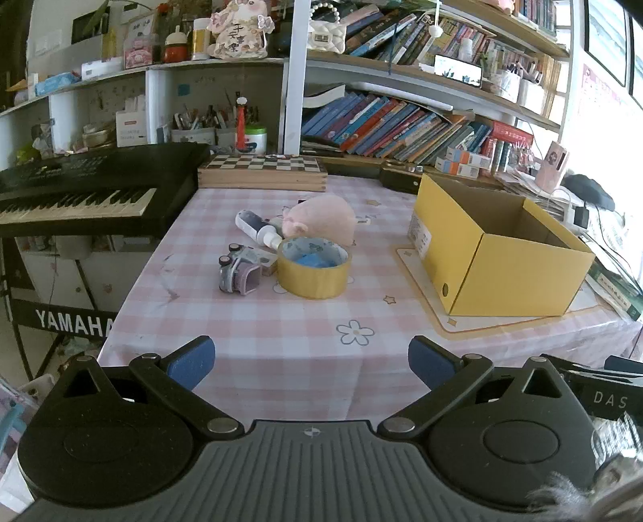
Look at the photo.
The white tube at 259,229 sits 43.4 cm from the camera.
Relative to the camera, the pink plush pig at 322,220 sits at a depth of 42.5 cm.
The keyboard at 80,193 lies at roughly 55.2 cm from the camera.
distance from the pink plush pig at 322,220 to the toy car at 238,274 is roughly 15.3 cm
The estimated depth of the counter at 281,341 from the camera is 30.0 cm.
